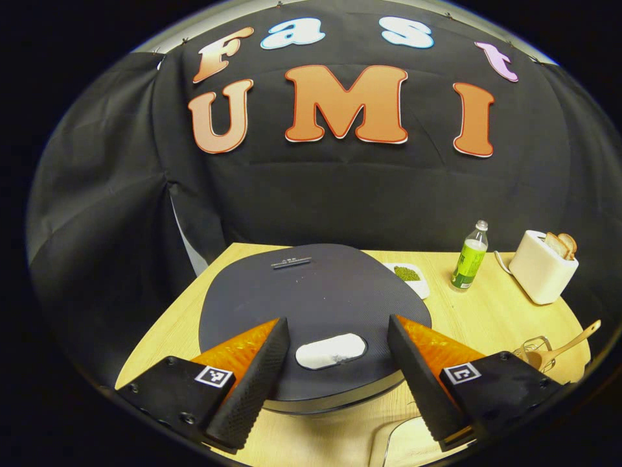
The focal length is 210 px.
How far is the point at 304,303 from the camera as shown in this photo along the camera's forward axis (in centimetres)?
18.5

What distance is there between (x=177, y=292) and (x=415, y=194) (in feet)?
3.880

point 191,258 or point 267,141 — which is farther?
point 191,258

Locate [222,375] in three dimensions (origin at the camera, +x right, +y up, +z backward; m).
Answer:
(-0.043, -0.072, -0.067)

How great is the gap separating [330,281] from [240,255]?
578mm

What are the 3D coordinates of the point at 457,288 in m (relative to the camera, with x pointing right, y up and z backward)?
(0.371, -0.160, -0.415)

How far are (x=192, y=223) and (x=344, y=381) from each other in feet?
3.448

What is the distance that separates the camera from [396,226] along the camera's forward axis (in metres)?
0.625

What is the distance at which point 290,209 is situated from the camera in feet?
2.371

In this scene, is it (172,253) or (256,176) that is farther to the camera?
(172,253)

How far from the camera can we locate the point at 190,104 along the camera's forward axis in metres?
0.594

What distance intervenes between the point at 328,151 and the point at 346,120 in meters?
0.121

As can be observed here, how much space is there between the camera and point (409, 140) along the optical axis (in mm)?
475

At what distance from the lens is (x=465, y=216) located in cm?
51.9

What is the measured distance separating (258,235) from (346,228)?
0.377m

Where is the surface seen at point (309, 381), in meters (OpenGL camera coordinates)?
(-0.005, -0.115, -0.108)

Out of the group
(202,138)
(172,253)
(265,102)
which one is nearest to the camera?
(265,102)

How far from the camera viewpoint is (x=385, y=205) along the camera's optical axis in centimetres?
60.3

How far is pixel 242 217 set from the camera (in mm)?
823

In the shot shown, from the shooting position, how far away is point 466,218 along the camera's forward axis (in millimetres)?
520

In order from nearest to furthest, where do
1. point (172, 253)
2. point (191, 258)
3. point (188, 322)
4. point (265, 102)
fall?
point (188, 322)
point (265, 102)
point (172, 253)
point (191, 258)

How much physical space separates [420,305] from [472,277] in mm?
374

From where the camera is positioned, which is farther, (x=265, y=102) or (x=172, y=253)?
(x=172, y=253)
